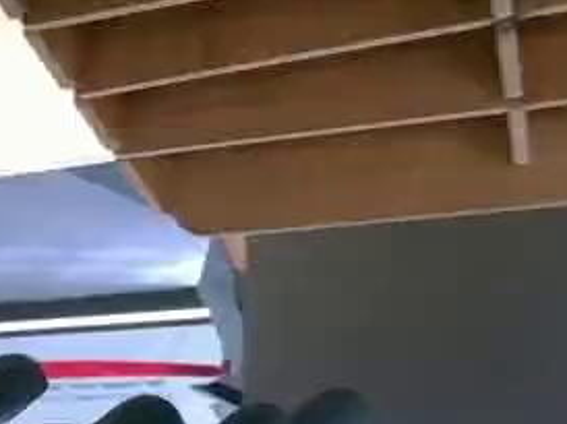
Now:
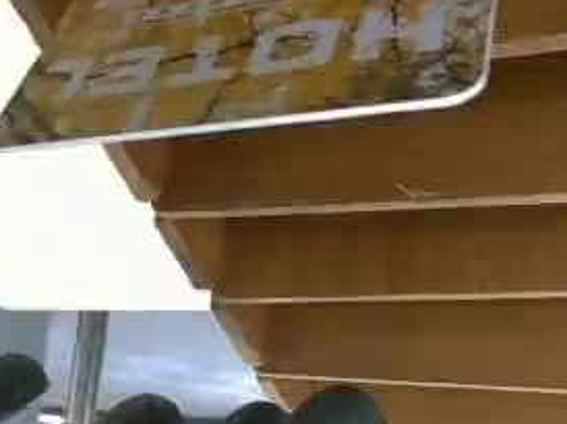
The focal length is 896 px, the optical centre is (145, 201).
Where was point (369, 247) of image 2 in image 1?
[188, 38]
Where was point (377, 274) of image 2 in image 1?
[196, 57]
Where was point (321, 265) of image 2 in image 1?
[154, 57]
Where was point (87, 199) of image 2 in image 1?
out of view
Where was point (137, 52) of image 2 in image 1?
out of view
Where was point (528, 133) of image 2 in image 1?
out of view
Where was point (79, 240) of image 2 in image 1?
out of view
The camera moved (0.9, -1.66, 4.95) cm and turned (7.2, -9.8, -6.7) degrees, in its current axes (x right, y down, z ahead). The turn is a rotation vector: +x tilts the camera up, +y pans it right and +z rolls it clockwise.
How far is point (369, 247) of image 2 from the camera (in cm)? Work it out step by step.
Match in image 1: (188, 38)
Lens distortion: small
Corrected for the turn = (188, 38) rotated by (-7.2, 9.8, 6.7) degrees = (355, 165)
Parallax in y = 165 - 247 = -82 px
Pixels from centre = 165 - 201 = -36 px
Depth = (focal length * move down - pixels from centre * move ahead) / parallax = (896 * (-1.66) - (-36) * 4.95) / (-82) = (-1487.36 - (-178.2)) / (-82) = -1309.16 / (-82) = 16.0 cm
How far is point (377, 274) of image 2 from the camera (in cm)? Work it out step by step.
Match in image 1: (196, 57)
Lens distortion: small
Corrected for the turn = (196, 57) rotated by (-7.2, 9.8, 6.7) degrees = (361, 185)
Parallax in y = 185 - 274 = -89 px
Pixels from centre = 185 - 201 = -16 px
Depth = (focal length * move down - pixels from centre * move ahead) / parallax = (896 * (-1.66) - (-16) * 4.95) / (-89) = (-1487.36 - (-79.2)) / (-89) = -1408.16 / (-89) = 15.8 cm
